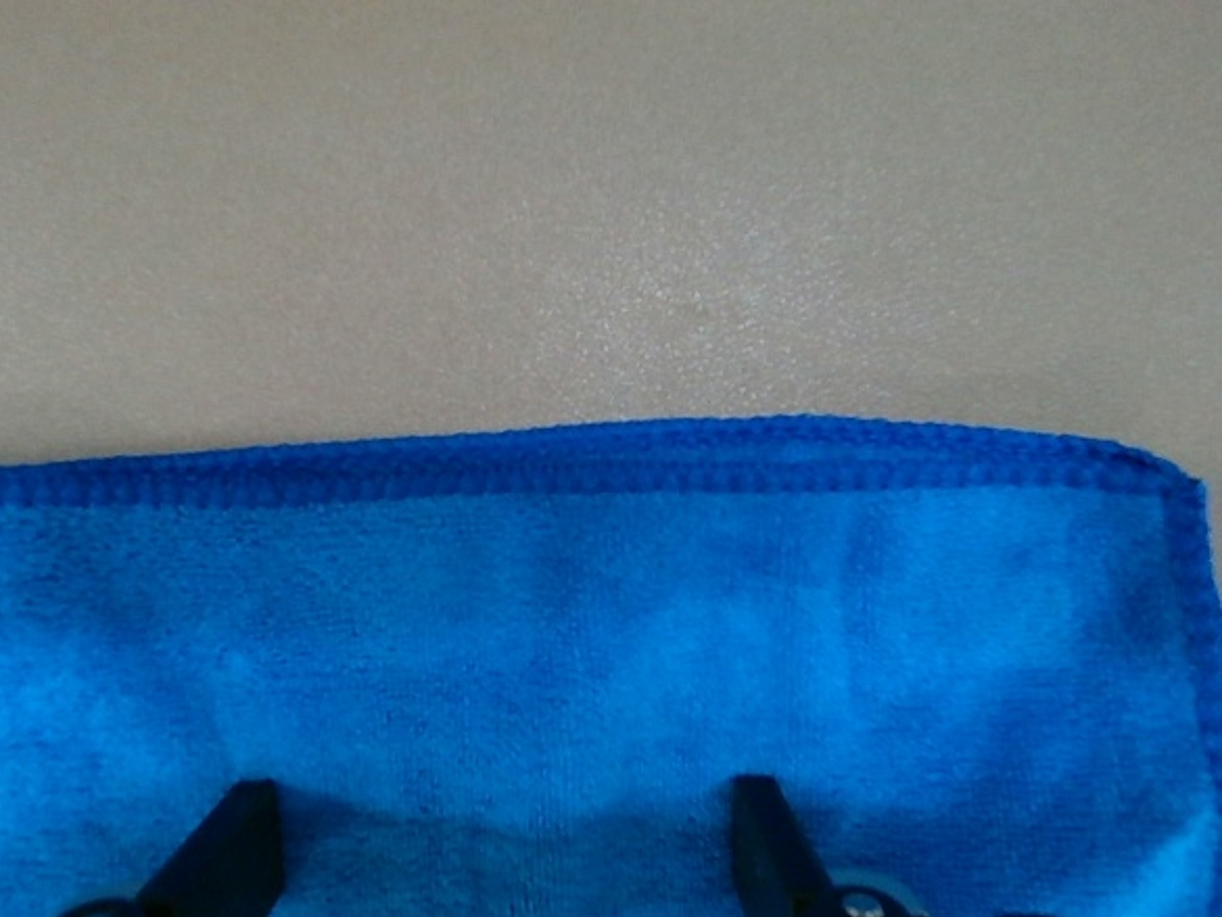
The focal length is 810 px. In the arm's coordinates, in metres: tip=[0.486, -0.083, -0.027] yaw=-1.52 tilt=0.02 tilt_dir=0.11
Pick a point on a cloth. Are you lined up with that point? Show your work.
Cloth: at (554, 606)
Where the gripper would land: (505, 798)
Gap right in the image ≈ 0.010 m
Gap up in the image ≈ 0.045 m
Image right, in the arm's axes = (cos(yaw), sin(yaw)) = (cos(-1.52), sin(-1.52)) = (0.051, -0.999)
Image up, in the arm's axes = (-sin(yaw), cos(yaw)) = (0.999, 0.051)
Move = gap right × image right + gap up × image up = 0.010 × (0.051, -0.999) + 0.045 × (0.999, 0.051) = (0.045, -0.008) m
Target = tip + move = (0.486, -0.083) + (0.045, -0.008) = (0.531, -0.091) m
Length of the move = √(0.045² + (-0.008)²) = 0.046 m
Lined up (within 0.02 m)? 0.046 ≥ 0.02, so no
